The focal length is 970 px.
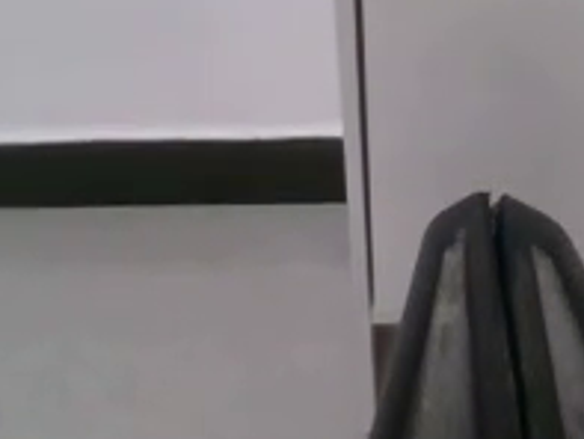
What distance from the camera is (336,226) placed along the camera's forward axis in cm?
92.6

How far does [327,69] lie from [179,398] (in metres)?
0.311

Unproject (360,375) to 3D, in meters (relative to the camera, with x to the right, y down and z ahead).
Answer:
(0.057, 0.132, 0.806)

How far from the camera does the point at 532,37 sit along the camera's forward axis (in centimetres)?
50.3

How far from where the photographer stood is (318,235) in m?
0.921

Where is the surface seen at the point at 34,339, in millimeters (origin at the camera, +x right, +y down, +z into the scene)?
(-222, 105, 858)

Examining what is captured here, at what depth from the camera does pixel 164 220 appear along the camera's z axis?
3.102 ft

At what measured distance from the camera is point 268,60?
33.93 inches

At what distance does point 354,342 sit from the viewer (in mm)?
829

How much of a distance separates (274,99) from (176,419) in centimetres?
30.0

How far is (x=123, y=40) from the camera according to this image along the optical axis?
0.857 meters

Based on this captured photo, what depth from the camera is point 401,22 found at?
1.643 feet

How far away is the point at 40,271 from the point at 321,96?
12.01 inches

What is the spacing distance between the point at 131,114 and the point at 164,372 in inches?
9.56

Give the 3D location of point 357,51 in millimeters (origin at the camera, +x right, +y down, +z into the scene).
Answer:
(34, -88, 513)

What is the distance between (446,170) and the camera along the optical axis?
56.7 centimetres

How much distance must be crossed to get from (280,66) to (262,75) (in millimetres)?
19
